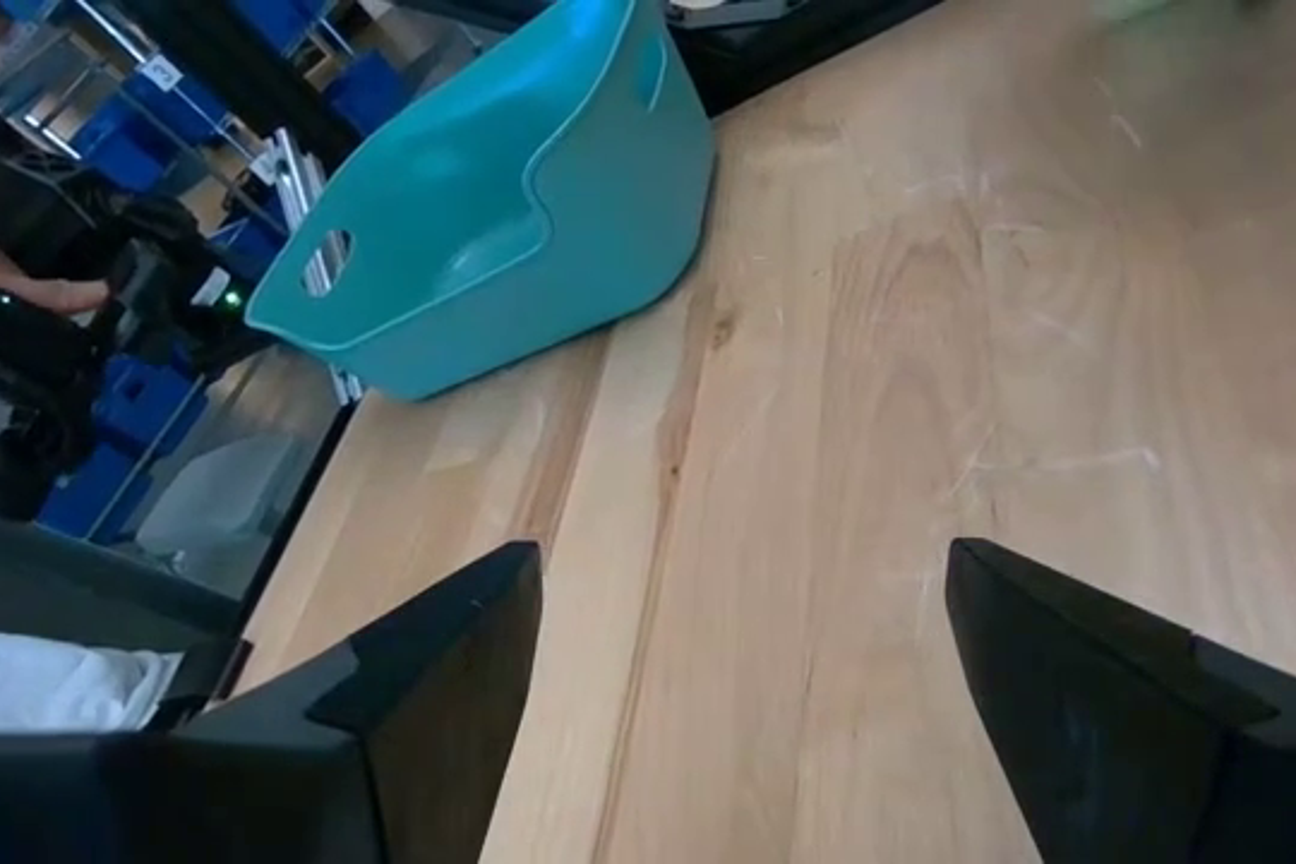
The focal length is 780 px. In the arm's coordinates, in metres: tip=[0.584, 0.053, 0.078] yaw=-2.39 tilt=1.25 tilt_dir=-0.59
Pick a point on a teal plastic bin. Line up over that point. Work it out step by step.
Teal plastic bin: pixel (589, 157)
Where the gripper would land: (937, 755)
Offset right in the picture ≈ -0.043 m
Offset up in the picture ≈ 0.182 m
Picture right, in the arm's axes = (cos(yaw), sin(yaw)) = (cos(-2.39), sin(-2.39)) = (-0.731, -0.683)
Picture up, in the arm's axes = (-sin(yaw), cos(yaw)) = (0.683, -0.731)
Move = offset right × picture right + offset up × picture up = -0.043 × (-0.731, -0.683) + 0.182 × (0.683, -0.731) = (0.156, -0.104) m
Target = tip + move = (0.584, 0.053) + (0.156, -0.104) = (0.740, -0.051) m
Length of the move = √(0.156² + (-0.104)²) = 0.187 m
Already lined up (within 0.02 m)? 0.187 ≥ 0.02, so no
